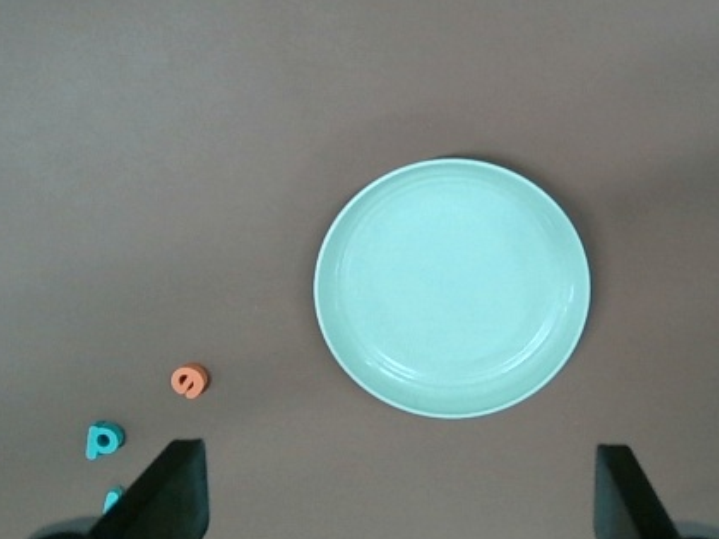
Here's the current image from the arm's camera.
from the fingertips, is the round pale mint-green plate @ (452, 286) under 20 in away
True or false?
True
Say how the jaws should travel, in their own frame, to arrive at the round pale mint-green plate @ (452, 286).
Right: 0.6 in, then down: 1.2 in, then forward: 13.1 in
